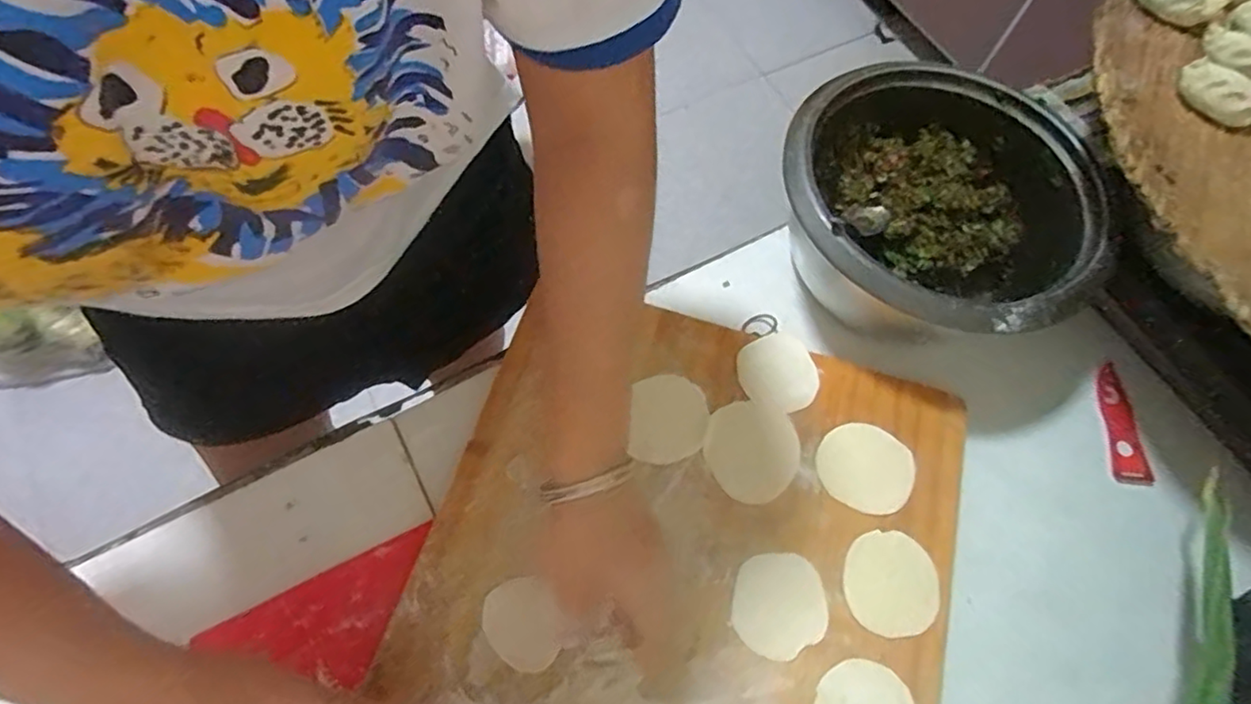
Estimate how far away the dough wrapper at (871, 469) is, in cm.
47.6
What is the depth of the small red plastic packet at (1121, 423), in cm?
53.0
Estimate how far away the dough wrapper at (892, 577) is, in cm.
44.1
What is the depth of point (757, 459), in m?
0.478
